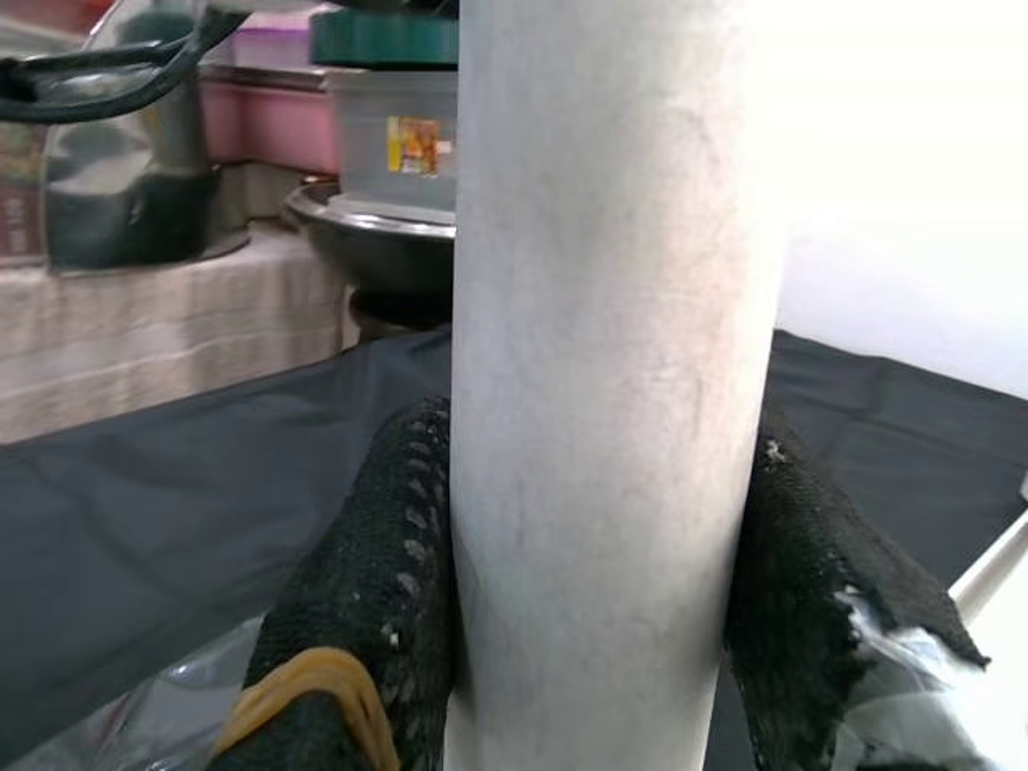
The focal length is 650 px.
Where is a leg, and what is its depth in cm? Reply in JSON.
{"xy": [603, 368], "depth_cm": 5.7}
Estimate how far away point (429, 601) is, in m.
0.061
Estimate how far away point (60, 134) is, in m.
0.575
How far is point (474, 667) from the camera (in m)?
0.071
